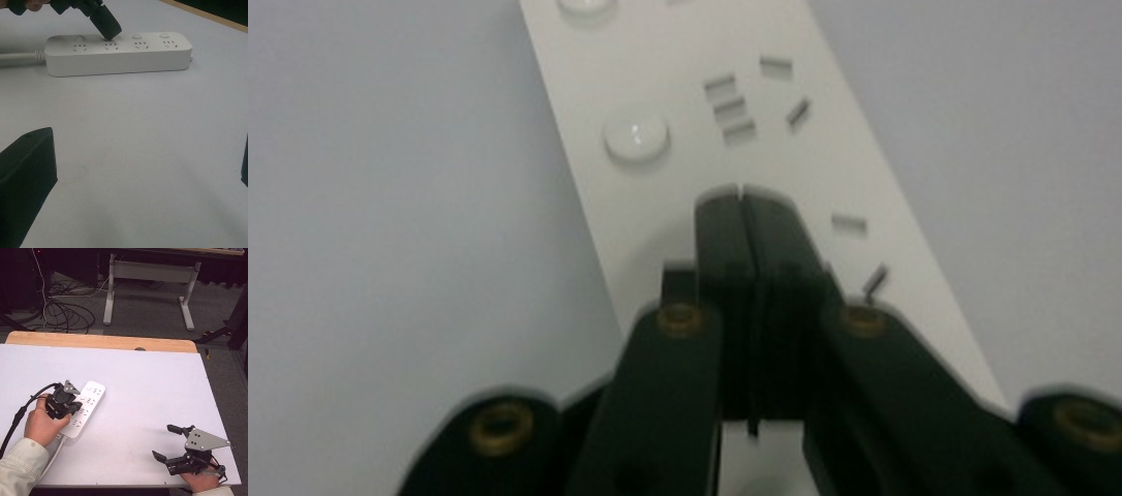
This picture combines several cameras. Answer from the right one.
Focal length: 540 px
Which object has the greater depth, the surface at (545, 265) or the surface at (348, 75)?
surface at (348, 75)
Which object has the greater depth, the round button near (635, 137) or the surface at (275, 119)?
surface at (275, 119)
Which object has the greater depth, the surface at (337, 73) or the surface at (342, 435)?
surface at (337, 73)
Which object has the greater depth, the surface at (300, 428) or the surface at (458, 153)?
surface at (458, 153)
